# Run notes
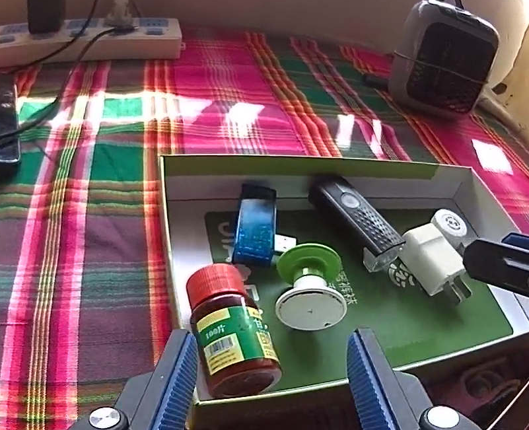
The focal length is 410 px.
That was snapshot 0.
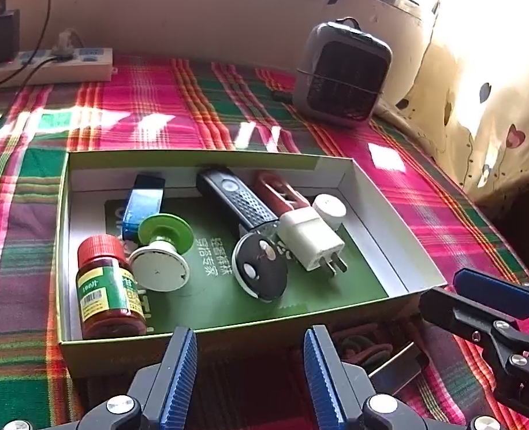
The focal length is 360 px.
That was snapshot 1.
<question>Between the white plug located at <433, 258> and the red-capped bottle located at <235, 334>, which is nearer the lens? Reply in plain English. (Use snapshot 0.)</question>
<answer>That would be the red-capped bottle.</answer>
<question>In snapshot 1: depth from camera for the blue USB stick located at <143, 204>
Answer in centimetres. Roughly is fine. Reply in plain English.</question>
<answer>It's roughly 22 cm from the lens.</answer>
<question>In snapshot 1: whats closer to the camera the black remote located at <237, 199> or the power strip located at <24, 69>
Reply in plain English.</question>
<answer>The black remote is the nearer one.</answer>
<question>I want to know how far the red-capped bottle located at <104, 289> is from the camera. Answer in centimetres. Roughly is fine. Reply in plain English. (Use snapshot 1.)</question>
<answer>Somewhere near 15 cm.</answer>
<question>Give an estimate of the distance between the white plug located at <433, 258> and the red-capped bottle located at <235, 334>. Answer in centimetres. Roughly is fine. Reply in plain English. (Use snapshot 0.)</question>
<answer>That's roughly 14 cm.</answer>
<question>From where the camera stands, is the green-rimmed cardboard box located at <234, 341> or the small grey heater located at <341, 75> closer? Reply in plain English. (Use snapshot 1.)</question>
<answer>Pretty sure it's the green-rimmed cardboard box.</answer>
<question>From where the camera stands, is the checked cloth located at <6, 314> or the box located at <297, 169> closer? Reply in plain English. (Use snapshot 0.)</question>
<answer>It looks like the checked cloth is nearer.</answer>
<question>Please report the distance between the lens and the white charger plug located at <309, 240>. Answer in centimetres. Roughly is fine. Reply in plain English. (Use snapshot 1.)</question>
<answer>Its depth is about 24 cm.</answer>
